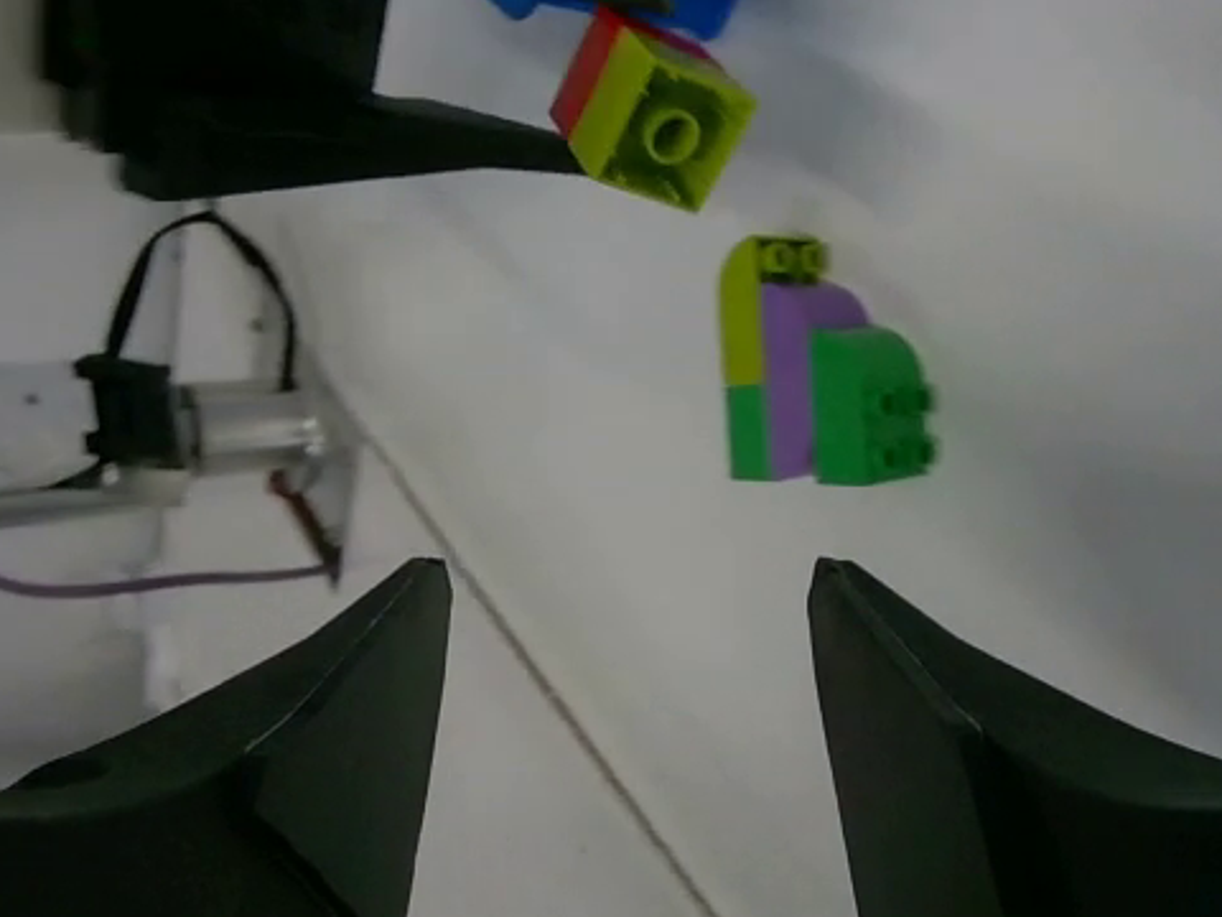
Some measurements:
### What horizontal direction, left or right, takes the yellow-green lego at <665, 118> to the green brick at <869, 388> in this picture?
Options: right | left
right

### Up or down in the image: which way must the purple brick at <795, 309> move to reach the yellow-green lego at <665, 118>?
Options: up | down
up

### Identify the direction, left or right, in which the purple brick at <795, 309> must move to be horizontally centred in the picture.
Options: left | right
left

